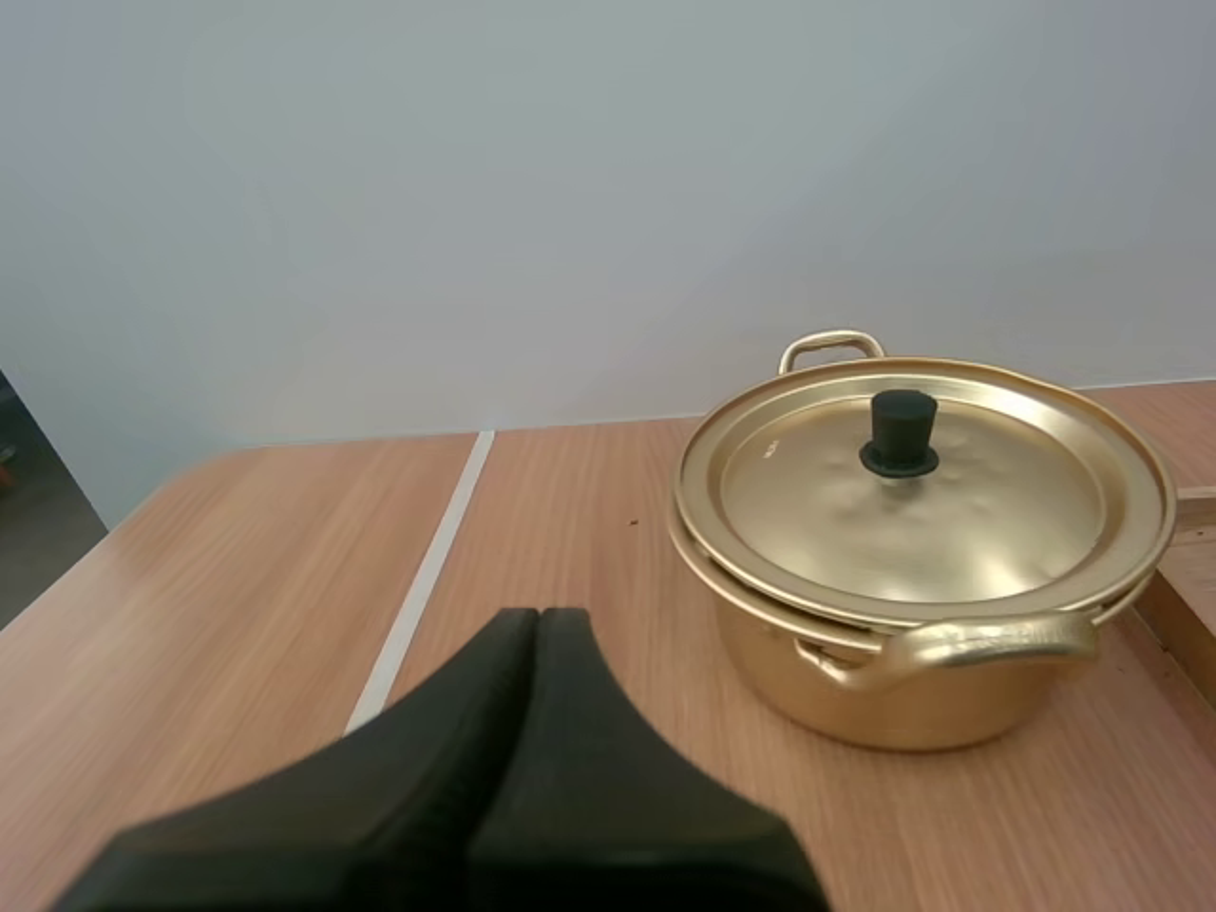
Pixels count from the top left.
(1) Determine the 3D coordinates of the gold lid in the camera frame, defined as x right, y down, z forward, and express them in centimetres.
Solution: [14.4, 1.7, 25.3]
